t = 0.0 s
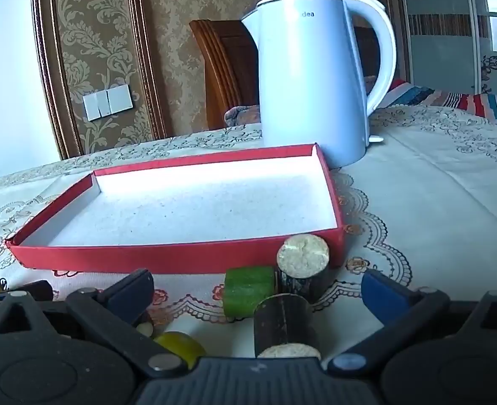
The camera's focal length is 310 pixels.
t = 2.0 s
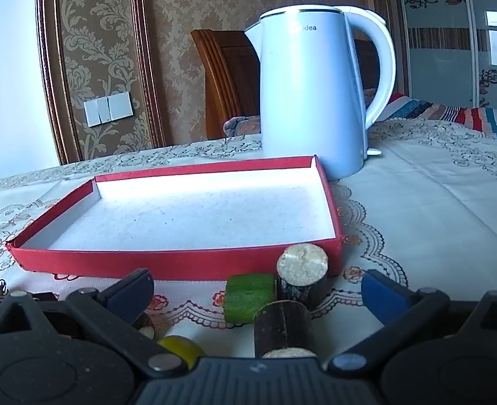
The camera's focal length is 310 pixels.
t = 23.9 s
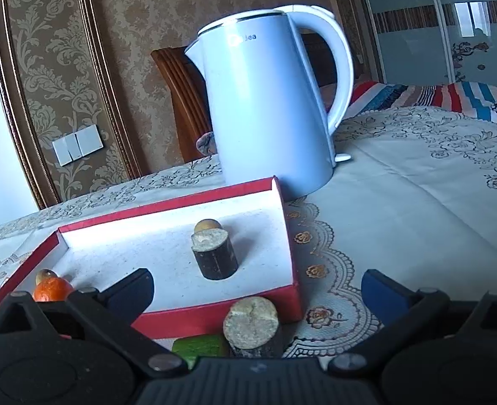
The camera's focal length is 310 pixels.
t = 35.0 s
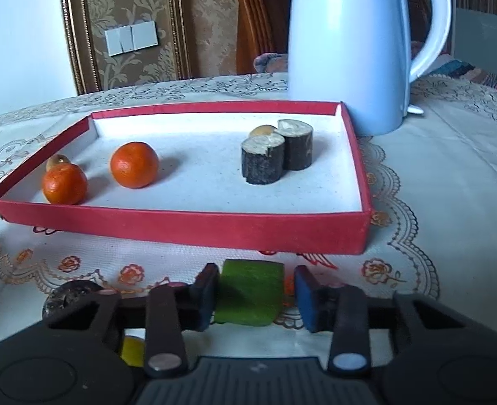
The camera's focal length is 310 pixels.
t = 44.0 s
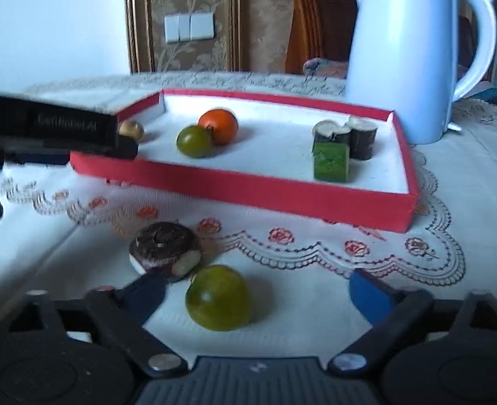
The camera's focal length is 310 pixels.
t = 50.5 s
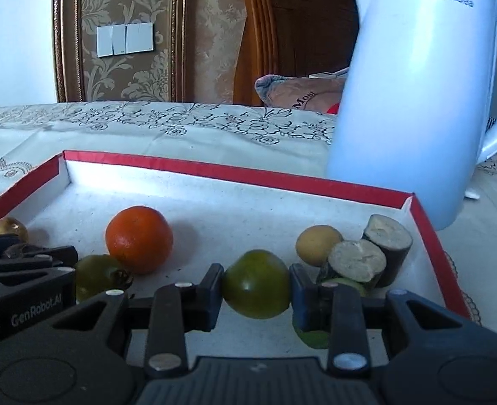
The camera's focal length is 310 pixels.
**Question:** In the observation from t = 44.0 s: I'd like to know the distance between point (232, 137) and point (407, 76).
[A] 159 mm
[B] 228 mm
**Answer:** [B]

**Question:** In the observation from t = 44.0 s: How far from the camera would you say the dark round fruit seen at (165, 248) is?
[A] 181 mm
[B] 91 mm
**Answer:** [A]

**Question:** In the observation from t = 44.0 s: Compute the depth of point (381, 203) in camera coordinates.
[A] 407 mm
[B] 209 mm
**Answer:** [B]

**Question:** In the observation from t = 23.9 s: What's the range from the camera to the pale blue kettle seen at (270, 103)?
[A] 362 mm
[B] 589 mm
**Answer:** [A]

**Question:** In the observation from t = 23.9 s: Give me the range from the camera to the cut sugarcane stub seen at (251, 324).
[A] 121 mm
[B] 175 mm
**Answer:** [B]

